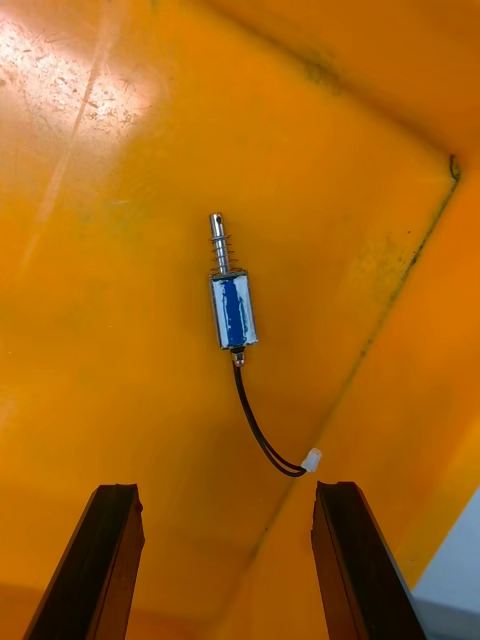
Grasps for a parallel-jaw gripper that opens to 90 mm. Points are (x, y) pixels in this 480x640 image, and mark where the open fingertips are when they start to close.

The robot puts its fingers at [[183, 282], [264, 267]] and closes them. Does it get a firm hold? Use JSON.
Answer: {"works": true}

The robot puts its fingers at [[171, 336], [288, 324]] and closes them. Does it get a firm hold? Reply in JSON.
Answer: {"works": true}

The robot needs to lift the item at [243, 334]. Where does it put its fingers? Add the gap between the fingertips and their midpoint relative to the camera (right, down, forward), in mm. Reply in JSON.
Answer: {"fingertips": [[181, 298], [271, 281]], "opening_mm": 38, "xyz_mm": [-1, -8, 165]}

